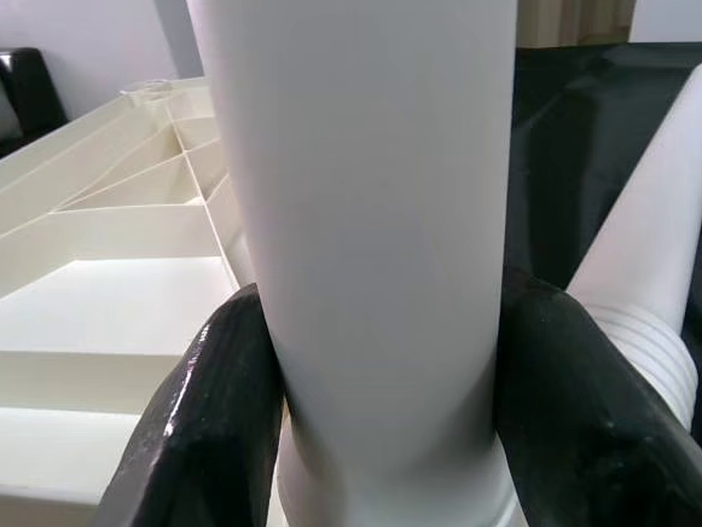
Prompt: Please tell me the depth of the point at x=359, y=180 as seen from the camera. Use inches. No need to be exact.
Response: I'd say 2 inches.

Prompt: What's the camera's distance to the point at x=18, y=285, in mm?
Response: 243 millimeters or so.

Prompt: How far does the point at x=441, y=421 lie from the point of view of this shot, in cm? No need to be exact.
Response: I'd say 7 centimeters.

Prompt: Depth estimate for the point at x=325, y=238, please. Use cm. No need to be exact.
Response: 6 centimeters or so.

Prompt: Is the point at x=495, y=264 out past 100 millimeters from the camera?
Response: no

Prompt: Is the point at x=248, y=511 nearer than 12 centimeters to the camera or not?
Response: yes

